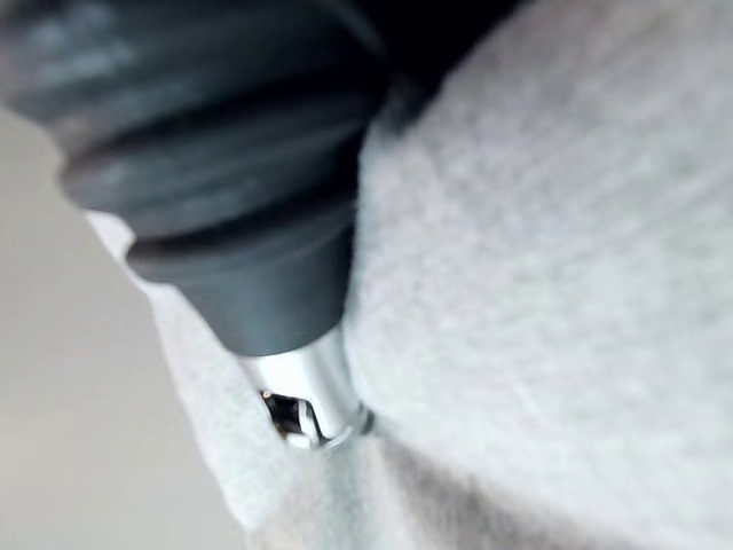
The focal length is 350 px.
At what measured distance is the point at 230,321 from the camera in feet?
0.268

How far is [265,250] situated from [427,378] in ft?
0.142

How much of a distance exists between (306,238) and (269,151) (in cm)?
1.8

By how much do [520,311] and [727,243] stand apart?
24mm

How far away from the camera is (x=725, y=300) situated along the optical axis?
0.037 metres

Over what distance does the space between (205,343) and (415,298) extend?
0.074 m

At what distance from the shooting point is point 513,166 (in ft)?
0.166

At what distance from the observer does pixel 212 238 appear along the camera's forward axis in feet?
0.228

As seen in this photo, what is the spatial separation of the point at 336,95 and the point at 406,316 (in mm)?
44

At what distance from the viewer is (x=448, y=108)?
0.056m

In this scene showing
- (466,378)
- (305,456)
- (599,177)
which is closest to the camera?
(599,177)

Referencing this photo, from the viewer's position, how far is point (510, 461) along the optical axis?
2.57 inches

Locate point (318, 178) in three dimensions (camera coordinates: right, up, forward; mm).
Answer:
(-8, 22, 70)

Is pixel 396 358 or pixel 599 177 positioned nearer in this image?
pixel 599 177

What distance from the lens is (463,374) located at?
6.5 centimetres

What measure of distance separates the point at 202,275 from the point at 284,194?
0.024 m

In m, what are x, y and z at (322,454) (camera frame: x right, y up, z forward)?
(-0.011, -0.050, 0.104)

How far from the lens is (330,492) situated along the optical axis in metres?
0.101

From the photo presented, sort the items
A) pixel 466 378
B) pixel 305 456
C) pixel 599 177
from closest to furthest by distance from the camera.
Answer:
1. pixel 599 177
2. pixel 466 378
3. pixel 305 456

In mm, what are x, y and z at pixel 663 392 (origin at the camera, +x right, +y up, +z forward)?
(38, -13, 42)

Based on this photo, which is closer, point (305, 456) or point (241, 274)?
point (241, 274)

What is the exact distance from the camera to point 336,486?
0.100 metres

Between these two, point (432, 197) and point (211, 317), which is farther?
point (211, 317)
